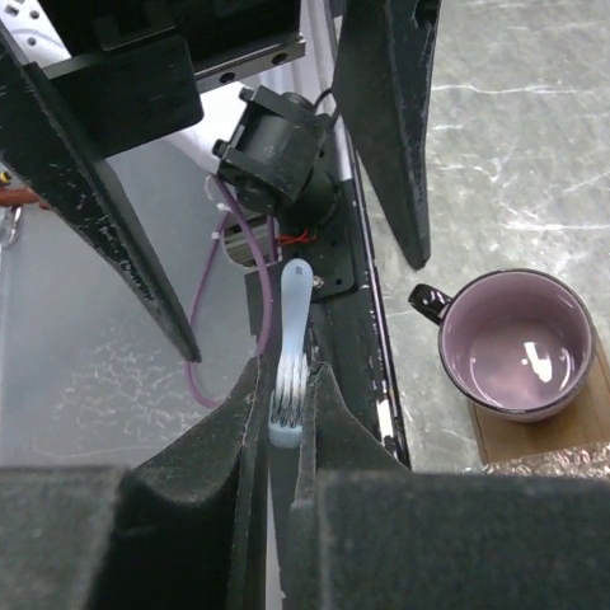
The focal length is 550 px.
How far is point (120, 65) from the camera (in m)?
0.15
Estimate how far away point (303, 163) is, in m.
0.44
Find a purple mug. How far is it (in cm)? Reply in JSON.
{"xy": [515, 320], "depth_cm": 39.1}
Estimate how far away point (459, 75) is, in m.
0.53
